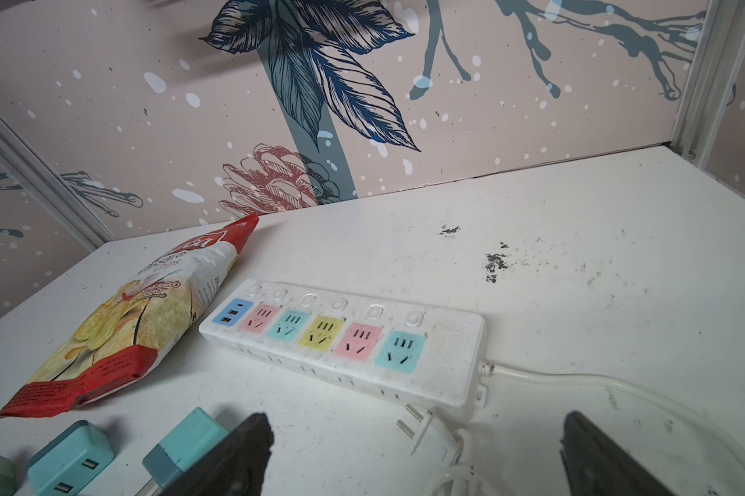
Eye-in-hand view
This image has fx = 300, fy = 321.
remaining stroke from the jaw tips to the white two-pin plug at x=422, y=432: 6.4 centimeters
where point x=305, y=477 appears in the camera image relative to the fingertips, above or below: below
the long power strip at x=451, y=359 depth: 22.7 centimeters
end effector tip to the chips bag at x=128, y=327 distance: 35.5 centimeters
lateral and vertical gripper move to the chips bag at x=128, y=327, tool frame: 28.8 centimeters to the left, 10.6 centimeters down
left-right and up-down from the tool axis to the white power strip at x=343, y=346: 6.1 centimeters to the left, 9.4 centimeters down
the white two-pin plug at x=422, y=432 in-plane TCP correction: 0.6 centimeters to the right, 9.7 centimeters down
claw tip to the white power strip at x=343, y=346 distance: 17.8 centimeters
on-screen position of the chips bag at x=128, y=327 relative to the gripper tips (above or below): above
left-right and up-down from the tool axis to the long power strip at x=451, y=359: 3.0 centimeters to the right, 8.0 centimeters down
